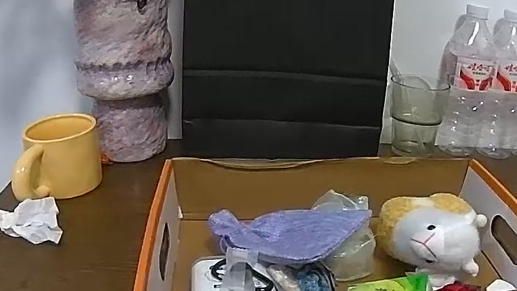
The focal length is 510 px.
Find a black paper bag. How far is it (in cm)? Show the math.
Pixel: (287, 7)
Opposite edges: (183, 31), (390, 41)
Size in pixels = sqrt((390 - 183)^2 + (41 - 31)^2) = 207 px
True size ≈ 25.1 cm
Distance from the camera = focal length * true size / size in pixels = 510 * 25.1 / 207 = 61.8 cm
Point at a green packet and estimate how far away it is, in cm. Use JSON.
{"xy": [411, 285], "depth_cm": 37.0}
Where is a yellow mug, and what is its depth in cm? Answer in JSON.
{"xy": [57, 163], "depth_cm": 53.9}
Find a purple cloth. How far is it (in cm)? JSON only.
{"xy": [299, 237], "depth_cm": 41.0}
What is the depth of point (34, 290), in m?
0.412
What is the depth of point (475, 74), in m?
0.679
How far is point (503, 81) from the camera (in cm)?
68.5
